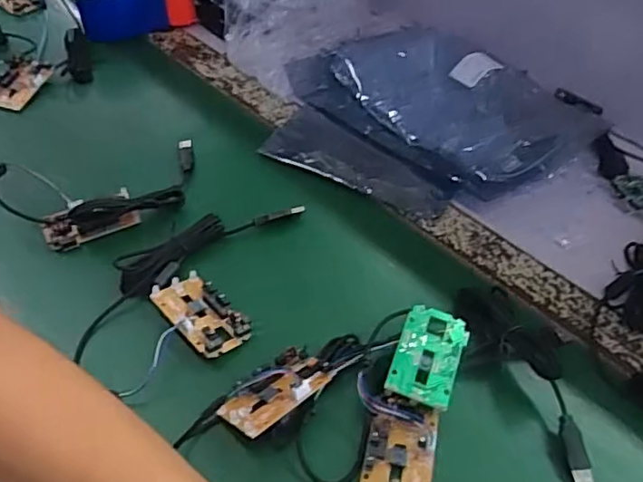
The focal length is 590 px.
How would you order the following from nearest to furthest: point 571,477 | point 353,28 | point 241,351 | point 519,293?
point 571,477, point 241,351, point 519,293, point 353,28

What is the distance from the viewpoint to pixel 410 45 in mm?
707

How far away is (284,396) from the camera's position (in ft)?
1.30

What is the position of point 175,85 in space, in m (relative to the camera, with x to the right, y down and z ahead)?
(-0.177, -0.189, 0.713)

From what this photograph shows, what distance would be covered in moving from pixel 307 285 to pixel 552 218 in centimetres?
25.4

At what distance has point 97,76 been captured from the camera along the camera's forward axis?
0.71 m

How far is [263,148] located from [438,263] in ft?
0.73

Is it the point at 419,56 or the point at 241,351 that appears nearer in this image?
the point at 241,351

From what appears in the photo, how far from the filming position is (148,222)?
54.7 cm

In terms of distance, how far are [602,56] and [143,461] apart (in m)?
0.70

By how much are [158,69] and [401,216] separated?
38.0 cm

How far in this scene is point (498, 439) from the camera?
1.361 feet

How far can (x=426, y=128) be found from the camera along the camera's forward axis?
0.64 metres

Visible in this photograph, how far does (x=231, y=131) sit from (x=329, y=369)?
0.33 meters

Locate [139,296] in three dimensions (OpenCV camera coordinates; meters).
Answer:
(-0.149, 0.046, 0.480)

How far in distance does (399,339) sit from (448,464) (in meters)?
0.09

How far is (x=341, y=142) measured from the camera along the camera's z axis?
62.6cm

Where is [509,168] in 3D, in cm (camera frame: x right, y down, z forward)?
(18.9, -7.4, 59.3)

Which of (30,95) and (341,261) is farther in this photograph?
(30,95)

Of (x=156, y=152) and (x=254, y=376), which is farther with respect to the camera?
(x=156, y=152)

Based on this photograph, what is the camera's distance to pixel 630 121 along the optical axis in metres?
0.72

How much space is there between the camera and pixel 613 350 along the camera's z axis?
0.47m

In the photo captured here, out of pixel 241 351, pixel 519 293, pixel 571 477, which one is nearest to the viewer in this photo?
pixel 571 477
